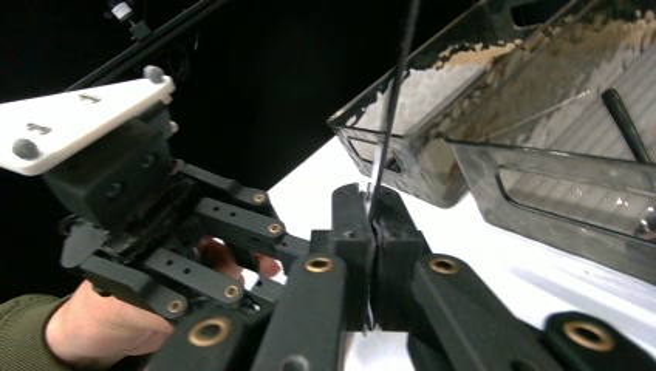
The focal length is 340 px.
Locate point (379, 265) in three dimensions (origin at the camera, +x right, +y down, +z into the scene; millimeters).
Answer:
(12, 18, 77)

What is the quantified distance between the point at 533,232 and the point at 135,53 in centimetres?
67.3

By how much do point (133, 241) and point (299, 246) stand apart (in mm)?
72

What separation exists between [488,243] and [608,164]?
0.108 m

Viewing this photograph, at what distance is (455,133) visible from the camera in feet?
0.761

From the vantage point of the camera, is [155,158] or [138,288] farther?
[155,158]

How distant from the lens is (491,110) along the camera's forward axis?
234mm

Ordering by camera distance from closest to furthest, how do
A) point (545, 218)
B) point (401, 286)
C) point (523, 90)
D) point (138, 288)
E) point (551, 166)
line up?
point (401, 286) < point (138, 288) < point (551, 166) < point (545, 218) < point (523, 90)

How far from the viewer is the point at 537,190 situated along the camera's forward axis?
0.241 metres

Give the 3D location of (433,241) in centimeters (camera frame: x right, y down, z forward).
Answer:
(8.2, 4.4, 26.0)

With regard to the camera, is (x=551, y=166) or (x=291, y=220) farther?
(x=291, y=220)

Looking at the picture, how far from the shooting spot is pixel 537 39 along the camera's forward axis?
0.871 ft

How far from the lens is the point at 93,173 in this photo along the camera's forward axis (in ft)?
0.445

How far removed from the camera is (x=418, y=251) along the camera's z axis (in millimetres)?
74

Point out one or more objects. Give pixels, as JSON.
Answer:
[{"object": "blade", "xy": [392, 99]}]

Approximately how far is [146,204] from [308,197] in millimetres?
281

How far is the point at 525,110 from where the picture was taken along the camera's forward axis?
249 millimetres

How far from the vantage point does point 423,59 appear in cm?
40.8
